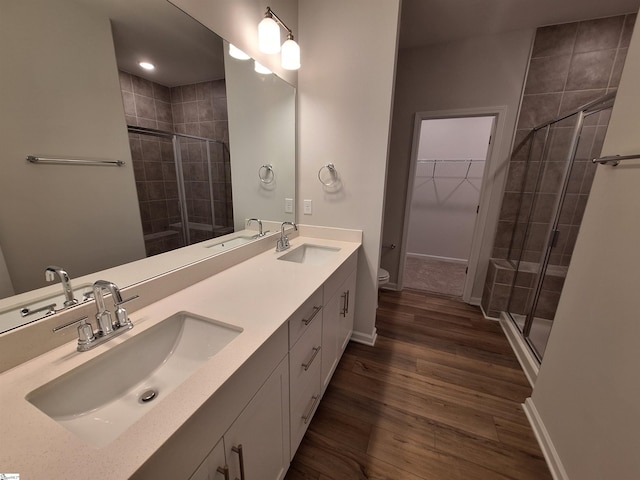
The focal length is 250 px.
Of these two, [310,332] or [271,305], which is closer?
[271,305]

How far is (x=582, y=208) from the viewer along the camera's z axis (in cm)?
172

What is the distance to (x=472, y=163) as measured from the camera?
390 cm

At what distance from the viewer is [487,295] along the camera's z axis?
2645 millimetres

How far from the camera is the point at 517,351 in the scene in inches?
81.7

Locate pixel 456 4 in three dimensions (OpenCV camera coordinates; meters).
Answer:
(1.05, -1.81, 1.95)

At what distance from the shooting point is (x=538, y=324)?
83.7 inches

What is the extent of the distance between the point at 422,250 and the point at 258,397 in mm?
4136

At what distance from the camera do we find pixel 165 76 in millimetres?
1064

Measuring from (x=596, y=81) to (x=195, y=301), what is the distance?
3.41 m

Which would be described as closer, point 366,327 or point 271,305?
point 271,305

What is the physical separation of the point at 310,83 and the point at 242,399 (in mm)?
2005

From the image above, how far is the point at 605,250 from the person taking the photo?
1062mm

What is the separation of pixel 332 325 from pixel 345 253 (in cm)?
48

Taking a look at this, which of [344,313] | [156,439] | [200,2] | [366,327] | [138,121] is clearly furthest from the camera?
[366,327]

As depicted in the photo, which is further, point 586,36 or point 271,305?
point 586,36

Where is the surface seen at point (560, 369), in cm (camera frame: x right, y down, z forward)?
(121, 65, 128)

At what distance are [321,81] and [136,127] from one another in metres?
1.34

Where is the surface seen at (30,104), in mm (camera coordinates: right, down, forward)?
(-810, -379, 712)

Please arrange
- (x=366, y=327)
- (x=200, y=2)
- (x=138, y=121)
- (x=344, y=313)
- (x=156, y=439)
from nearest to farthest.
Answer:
(x=156, y=439) → (x=138, y=121) → (x=200, y=2) → (x=344, y=313) → (x=366, y=327)

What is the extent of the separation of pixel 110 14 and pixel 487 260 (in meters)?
3.29

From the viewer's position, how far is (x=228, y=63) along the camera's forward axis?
1.37 meters

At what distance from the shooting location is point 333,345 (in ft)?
5.43
